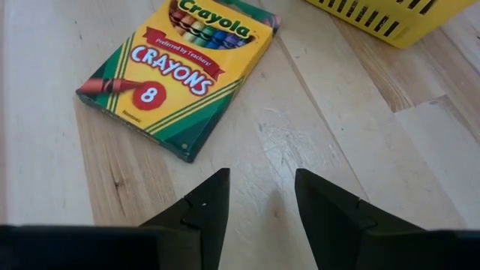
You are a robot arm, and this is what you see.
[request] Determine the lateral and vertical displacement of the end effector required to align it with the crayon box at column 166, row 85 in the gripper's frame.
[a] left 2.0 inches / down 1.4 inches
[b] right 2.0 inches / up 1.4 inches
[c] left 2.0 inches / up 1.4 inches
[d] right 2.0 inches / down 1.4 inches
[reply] [c] left 2.0 inches / up 1.4 inches
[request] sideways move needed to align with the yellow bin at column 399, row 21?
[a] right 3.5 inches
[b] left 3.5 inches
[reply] [a] right 3.5 inches
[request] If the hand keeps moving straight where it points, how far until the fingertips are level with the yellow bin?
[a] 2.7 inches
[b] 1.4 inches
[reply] [a] 2.7 inches
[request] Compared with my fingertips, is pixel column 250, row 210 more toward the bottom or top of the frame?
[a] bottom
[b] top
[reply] [a] bottom
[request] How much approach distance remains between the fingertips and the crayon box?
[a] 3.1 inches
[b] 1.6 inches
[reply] [b] 1.6 inches
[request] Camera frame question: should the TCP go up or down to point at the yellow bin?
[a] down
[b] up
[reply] [b] up
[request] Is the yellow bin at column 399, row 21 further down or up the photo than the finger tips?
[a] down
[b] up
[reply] [b] up
